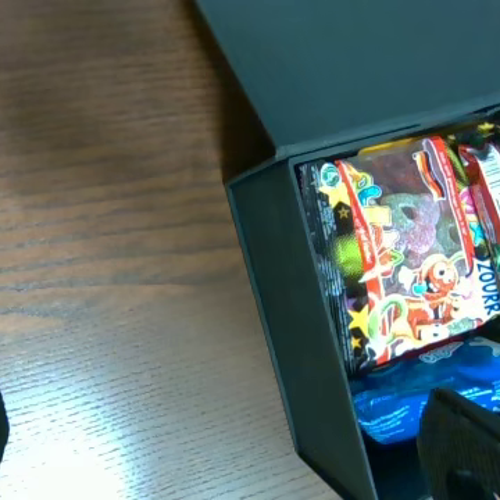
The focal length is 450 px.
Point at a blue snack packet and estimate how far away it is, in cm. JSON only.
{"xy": [475, 365], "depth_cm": 24.6}
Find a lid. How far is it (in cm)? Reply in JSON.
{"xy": [354, 67], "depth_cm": 22.8}
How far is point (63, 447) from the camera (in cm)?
25.1
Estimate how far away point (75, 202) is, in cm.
25.3
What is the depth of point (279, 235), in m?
0.23
